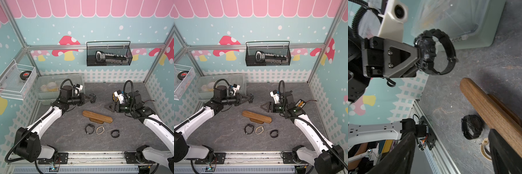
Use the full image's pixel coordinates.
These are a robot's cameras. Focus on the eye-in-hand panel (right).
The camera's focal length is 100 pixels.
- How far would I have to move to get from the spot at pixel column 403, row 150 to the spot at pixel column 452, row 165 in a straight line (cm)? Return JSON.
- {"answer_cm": 38.6}
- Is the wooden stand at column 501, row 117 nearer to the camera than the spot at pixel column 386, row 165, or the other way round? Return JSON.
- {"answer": "spot at pixel column 386, row 165"}
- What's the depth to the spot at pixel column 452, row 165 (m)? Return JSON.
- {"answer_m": 0.377}
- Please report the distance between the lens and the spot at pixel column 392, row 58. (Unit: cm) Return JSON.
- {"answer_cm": 19.4}
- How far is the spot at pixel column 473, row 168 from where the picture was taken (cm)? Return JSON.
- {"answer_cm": 30.4}
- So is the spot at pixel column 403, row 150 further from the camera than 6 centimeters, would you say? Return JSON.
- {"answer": true}
